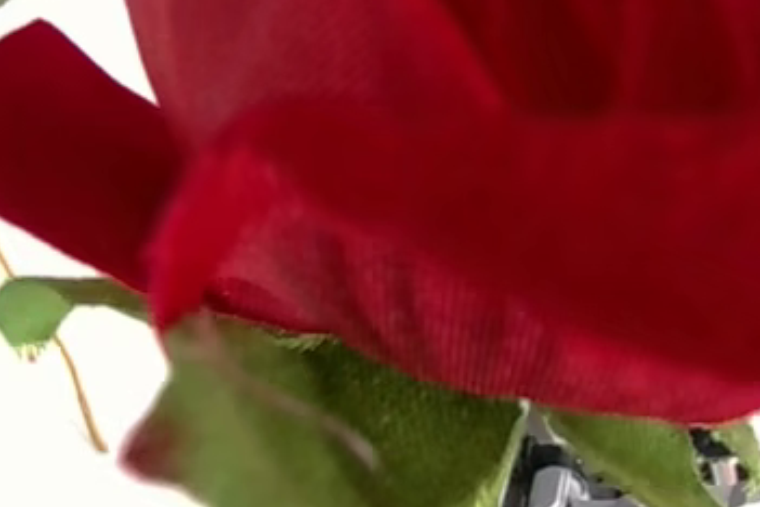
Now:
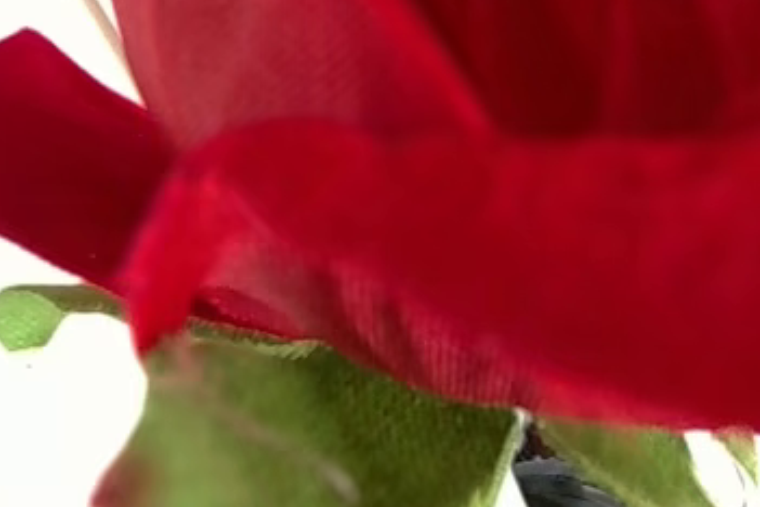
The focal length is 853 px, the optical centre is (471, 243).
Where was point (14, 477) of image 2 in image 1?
[94, 343]
